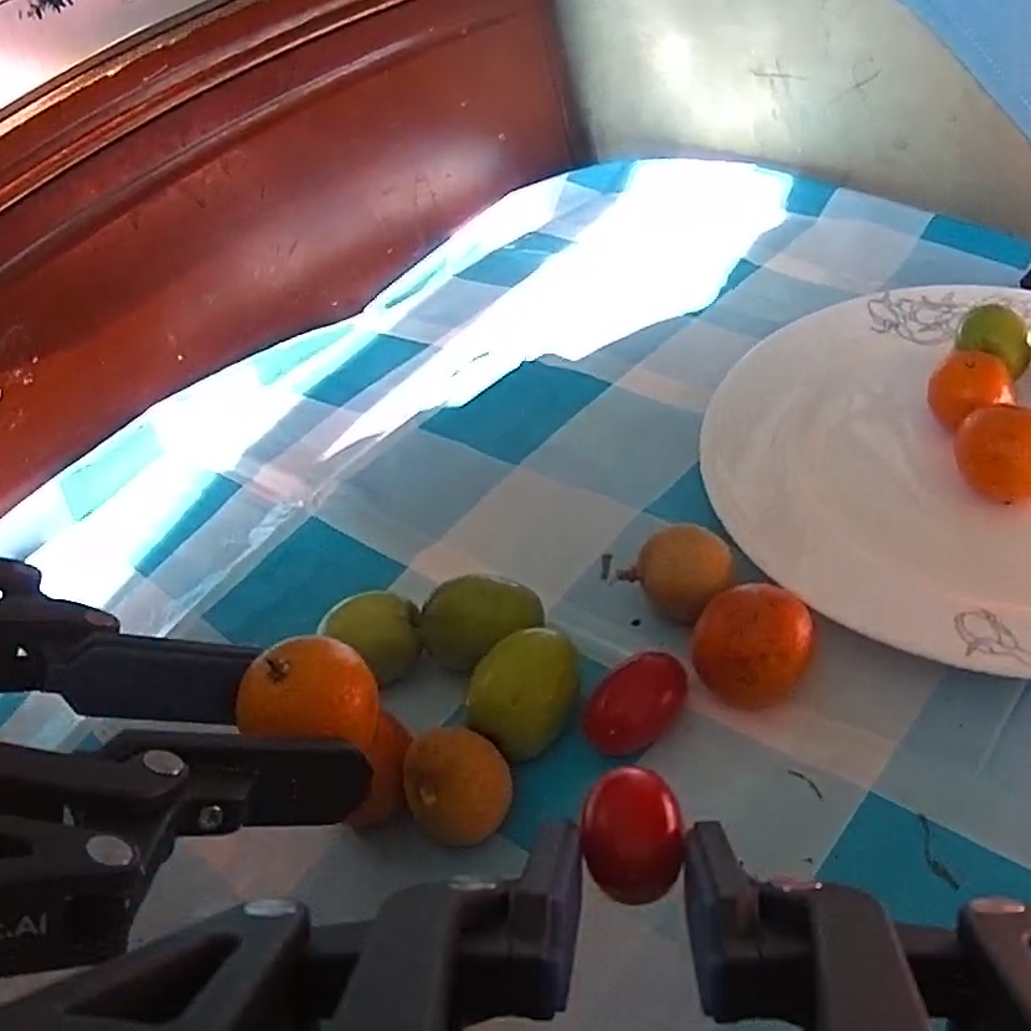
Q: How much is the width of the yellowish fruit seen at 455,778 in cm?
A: 2.7
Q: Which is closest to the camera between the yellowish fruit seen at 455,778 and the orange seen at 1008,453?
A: yellowish fruit
